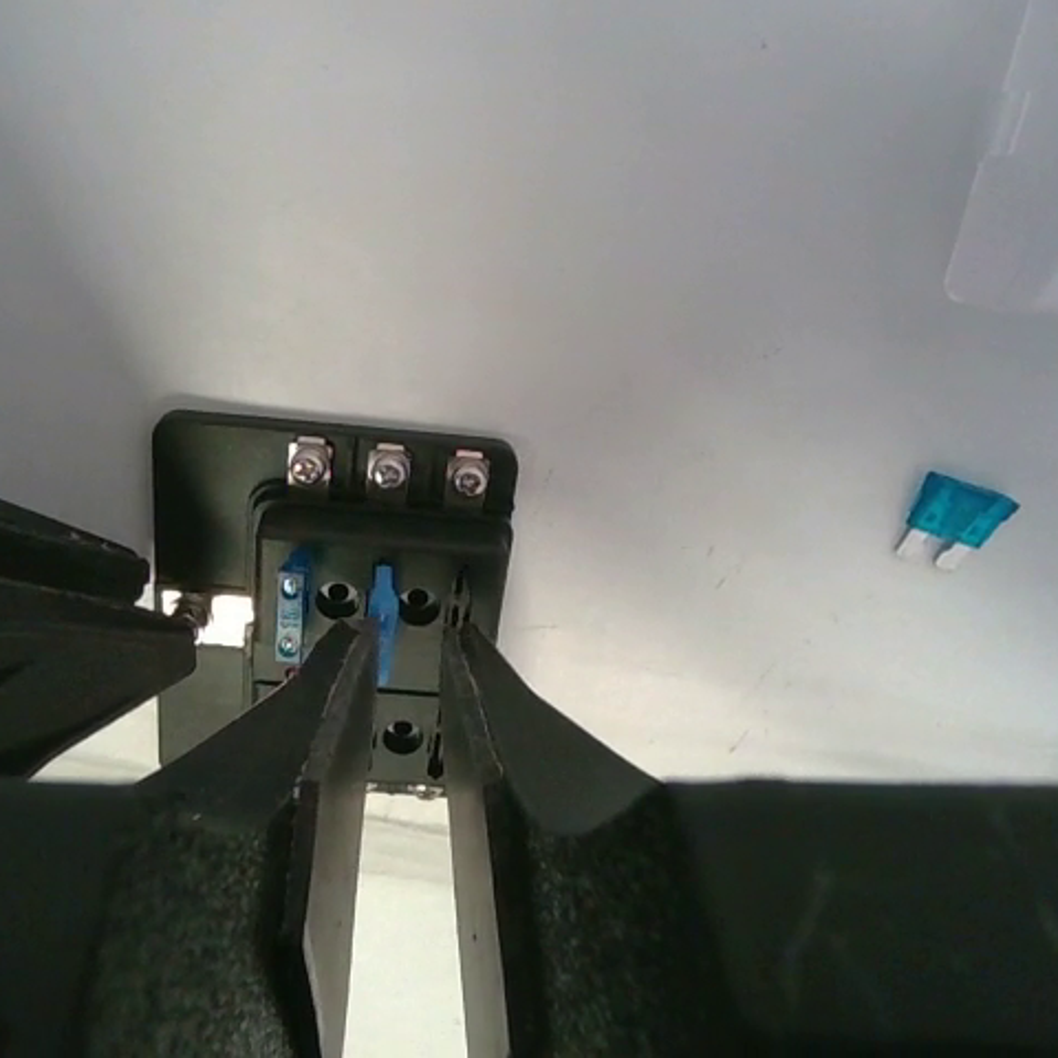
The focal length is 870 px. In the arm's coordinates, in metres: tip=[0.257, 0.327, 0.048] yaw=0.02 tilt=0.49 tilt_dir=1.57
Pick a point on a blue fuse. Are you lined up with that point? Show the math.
Blue fuse: at (957, 516)
Spot straight below the gripper: (392, 596)
Gap right in the picture: about 0.116 m
Gap up in the picture: about 0.008 m
Picture right, in the arm's axes = (cos(yaw), sin(yaw)) = (cos(0.02), sin(0.02)) = (1.000, 0.020)
Picture up, in the arm's axes = (-sin(yaw), cos(yaw)) = (-0.020, 1.000)
Move = gap right * picture right + gap up * picture up = 0.116 * (1.000, 0.020) + 0.008 * (-0.020, 1.000) = (0.116, 0.010) m
Target = tip + move = (0.257, 0.327) + (0.116, 0.010) = (0.373, 0.337) m
Length of the move = sqrt(0.116^2 + 0.010^2) = 0.116 m
Lined up (within 0.02 m)? 0.116 >= 0.02, so no
